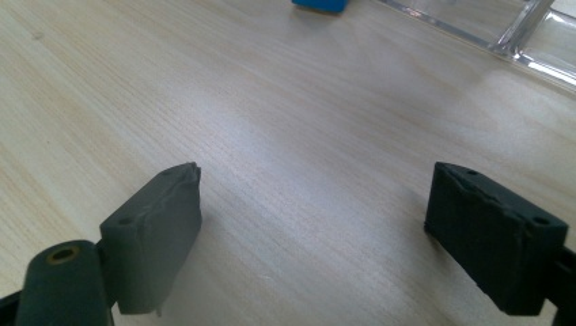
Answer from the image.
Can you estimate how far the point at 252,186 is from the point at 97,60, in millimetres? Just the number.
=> 106
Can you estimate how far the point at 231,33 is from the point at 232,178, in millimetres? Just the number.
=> 84
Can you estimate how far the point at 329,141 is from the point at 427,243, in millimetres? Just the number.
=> 51
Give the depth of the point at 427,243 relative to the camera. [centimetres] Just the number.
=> 10.1
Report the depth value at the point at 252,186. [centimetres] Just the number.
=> 11.1
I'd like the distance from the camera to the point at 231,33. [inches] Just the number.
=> 6.0
